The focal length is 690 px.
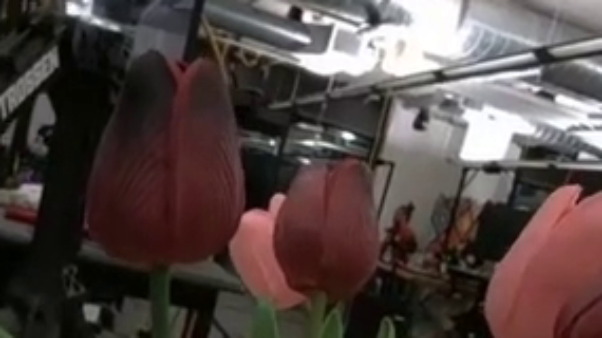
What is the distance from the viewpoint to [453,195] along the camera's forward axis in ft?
18.474

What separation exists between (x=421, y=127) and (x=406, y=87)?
35.9 cm

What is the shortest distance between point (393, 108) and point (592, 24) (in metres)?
1.547

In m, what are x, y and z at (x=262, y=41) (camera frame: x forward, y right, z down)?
(5.690, -0.320, -1.009)

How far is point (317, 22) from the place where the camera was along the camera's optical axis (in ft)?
18.420

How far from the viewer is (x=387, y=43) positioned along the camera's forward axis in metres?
5.436

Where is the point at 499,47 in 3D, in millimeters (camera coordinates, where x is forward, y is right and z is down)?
(4987, 1351, -816)

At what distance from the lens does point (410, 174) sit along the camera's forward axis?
5665 mm

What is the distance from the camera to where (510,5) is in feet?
16.257

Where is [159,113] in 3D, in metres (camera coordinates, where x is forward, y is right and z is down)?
(0.152, -0.031, -0.012)

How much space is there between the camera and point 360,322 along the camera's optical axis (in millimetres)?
4898

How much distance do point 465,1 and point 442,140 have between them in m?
1.194

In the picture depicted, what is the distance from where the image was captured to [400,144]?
5.709 meters

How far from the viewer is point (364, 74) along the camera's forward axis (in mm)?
5676

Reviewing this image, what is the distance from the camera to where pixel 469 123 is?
571.5 cm
